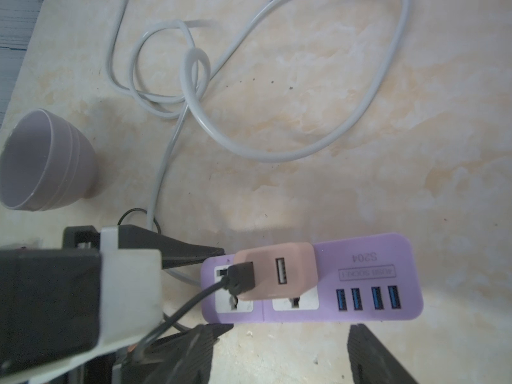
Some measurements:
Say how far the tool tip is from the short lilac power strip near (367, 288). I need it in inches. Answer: About 2.4 in
